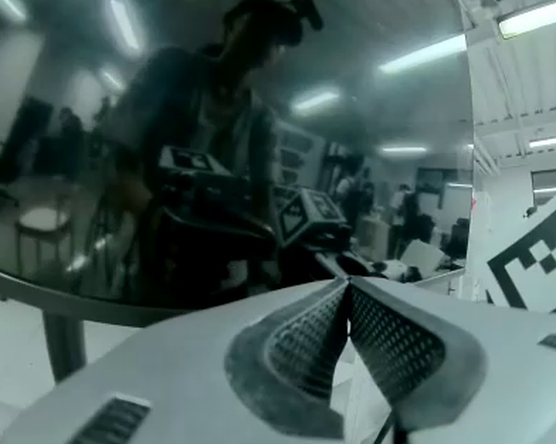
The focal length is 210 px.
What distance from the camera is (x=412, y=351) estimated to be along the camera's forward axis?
2.44 inches

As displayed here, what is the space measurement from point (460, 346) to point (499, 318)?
0.065ft

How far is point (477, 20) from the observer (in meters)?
0.734

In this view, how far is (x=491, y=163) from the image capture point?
2451 mm

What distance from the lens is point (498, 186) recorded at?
2.733m

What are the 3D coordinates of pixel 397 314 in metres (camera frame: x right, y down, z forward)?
(0.041, 0.036, 0.070)

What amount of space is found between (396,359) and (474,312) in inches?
1.33

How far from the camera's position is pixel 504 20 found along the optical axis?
440mm

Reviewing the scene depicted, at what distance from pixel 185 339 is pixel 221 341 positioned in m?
0.012

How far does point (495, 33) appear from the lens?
0.610m

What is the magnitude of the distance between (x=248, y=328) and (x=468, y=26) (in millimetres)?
2395

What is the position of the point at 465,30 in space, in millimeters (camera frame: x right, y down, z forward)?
(1529, -1611, 866)

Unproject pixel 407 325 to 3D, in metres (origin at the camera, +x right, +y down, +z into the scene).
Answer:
(0.042, 0.039, 0.064)

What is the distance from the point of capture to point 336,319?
100 mm

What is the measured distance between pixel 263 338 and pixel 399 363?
0.051 meters

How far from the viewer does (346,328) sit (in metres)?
0.107

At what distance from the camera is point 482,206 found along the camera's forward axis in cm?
242.6
